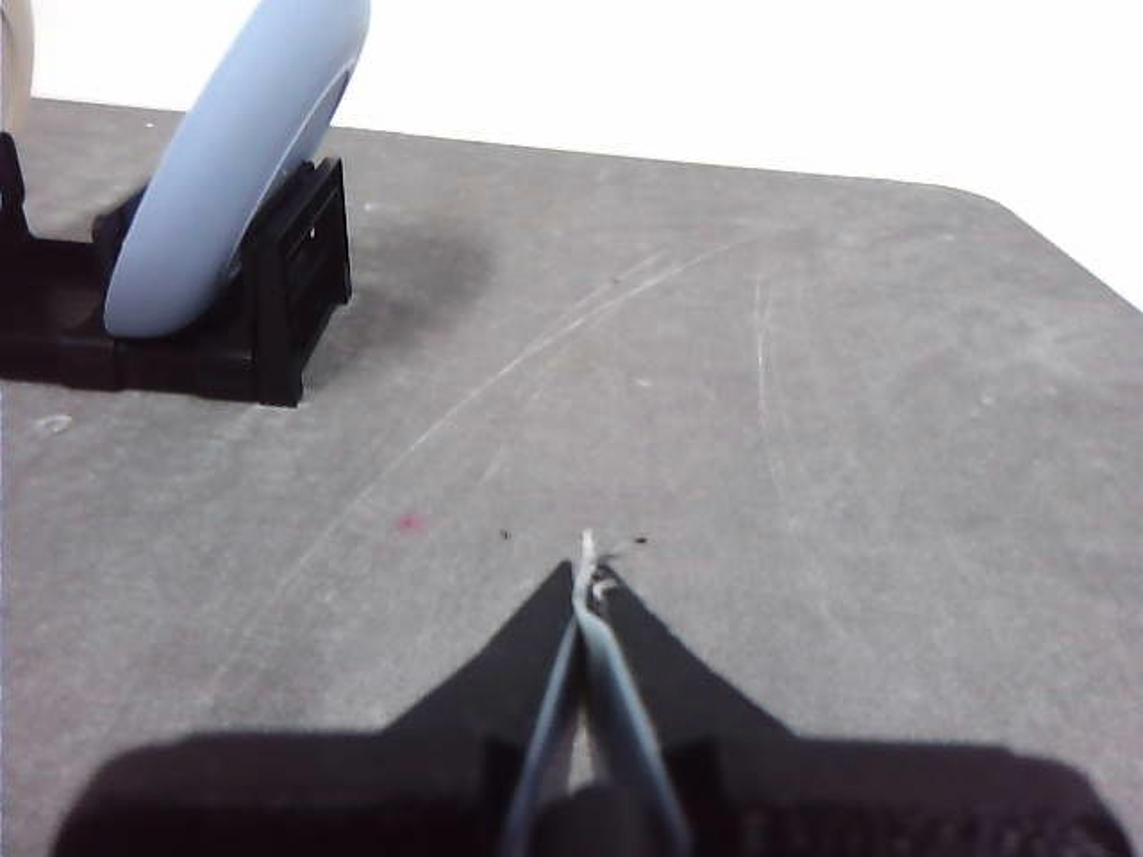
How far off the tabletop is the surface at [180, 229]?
94 millimeters.
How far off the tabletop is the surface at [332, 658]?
0 millimeters.
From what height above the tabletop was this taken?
211 millimeters.
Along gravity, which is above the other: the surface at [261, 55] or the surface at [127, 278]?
The surface at [261, 55].
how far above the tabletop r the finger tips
115 millimeters.
